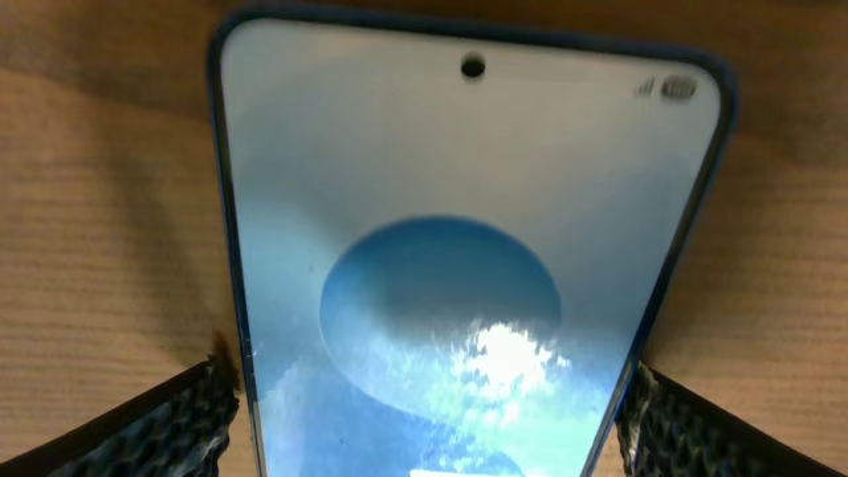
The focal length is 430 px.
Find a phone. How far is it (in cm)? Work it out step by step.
Position in the image: (451, 199)
Edge pixels: (228, 240), (684, 240)
Size in the image = 684 − 228 = 456 px
True size ≈ 7.8 cm
Depth = focal length × true size ÷ size in the image = 430 × 7.8 ÷ 456 = 7.4 cm
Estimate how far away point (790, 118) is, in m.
0.068
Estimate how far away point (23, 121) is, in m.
0.073
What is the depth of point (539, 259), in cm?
7.3
